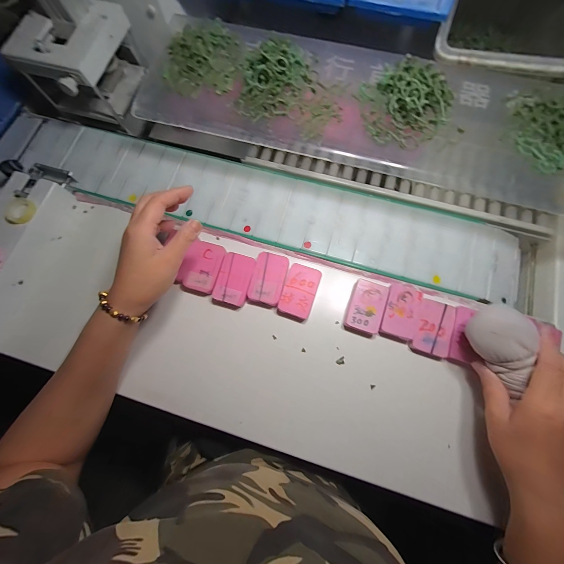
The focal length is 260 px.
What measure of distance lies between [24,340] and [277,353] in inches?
15.70

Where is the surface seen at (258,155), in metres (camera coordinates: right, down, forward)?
(-0.039, -0.214, 0.435)

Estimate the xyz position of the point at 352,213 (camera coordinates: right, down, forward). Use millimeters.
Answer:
(108, -104, 391)

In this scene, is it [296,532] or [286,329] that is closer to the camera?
[296,532]

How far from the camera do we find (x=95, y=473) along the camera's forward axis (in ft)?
1.576

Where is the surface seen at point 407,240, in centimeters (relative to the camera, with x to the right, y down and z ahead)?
(18.5, -6.0, 37.6)

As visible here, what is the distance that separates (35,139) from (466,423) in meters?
0.817

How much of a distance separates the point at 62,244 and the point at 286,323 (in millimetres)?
382

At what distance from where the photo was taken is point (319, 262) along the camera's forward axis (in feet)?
1.252

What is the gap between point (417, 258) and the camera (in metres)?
0.370

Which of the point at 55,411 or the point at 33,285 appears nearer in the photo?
the point at 55,411

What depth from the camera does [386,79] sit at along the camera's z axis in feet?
0.993

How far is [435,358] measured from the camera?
346mm

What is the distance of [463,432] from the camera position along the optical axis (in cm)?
32.3

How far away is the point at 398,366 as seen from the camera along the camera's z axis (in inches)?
13.53

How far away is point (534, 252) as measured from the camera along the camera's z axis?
0.392 m

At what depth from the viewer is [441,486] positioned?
0.308 meters

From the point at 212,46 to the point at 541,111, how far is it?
0.407m

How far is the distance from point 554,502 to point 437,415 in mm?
112

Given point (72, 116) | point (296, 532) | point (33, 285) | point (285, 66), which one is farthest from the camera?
point (72, 116)

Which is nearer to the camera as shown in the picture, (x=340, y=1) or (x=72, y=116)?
(x=340, y=1)

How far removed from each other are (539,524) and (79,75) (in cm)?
72.0

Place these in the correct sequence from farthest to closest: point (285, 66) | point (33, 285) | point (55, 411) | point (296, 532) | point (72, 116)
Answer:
1. point (72, 116)
2. point (33, 285)
3. point (285, 66)
4. point (55, 411)
5. point (296, 532)
